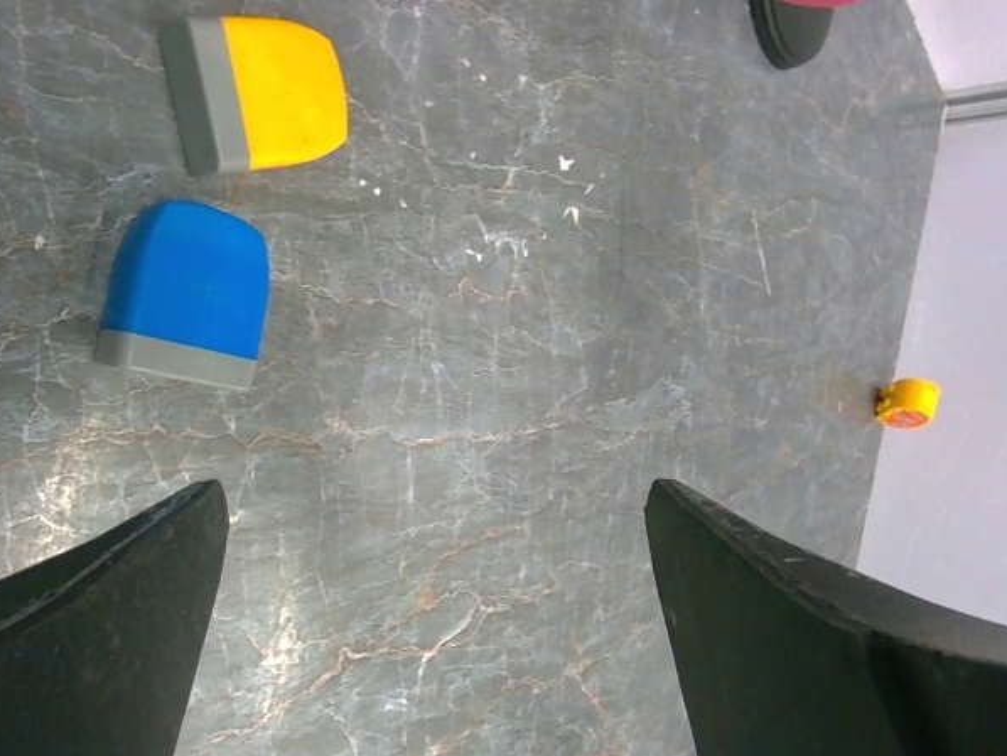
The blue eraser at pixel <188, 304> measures 1.7 inches across.
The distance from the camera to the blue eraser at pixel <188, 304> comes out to 8.3 inches.
